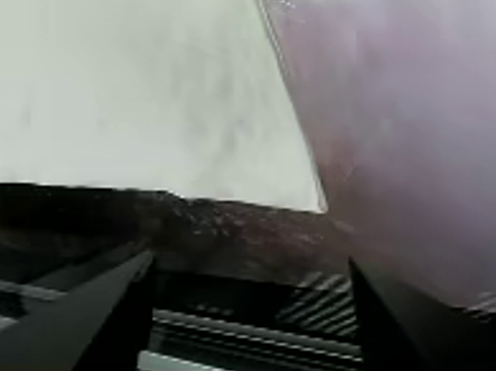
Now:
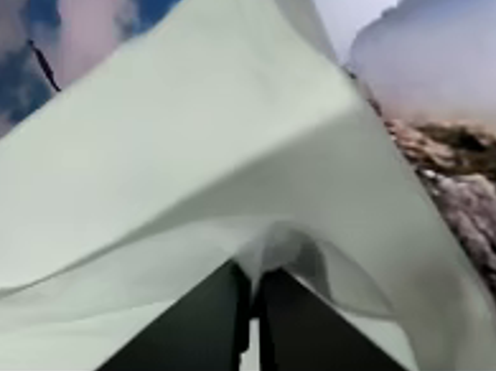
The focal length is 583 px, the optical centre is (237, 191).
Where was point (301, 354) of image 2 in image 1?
on the gripper
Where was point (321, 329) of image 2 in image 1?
on the gripper
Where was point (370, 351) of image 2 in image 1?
on the gripper
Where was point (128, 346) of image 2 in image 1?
on the gripper
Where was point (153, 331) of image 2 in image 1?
on the gripper
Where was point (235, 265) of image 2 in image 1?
on the gripper
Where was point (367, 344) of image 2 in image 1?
on the gripper
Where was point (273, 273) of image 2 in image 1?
on the gripper
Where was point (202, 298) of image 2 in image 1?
on the gripper
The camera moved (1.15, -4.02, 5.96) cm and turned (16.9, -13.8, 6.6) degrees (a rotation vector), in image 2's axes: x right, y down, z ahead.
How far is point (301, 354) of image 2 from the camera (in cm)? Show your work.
Match in image 1: it moves with the camera, so can't triangulate
Depth by eye ≈ 10.4 cm
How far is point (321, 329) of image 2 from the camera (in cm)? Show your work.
Match in image 1: it moves with the camera, so can't triangulate
Depth by eye ≈ 11.4 cm
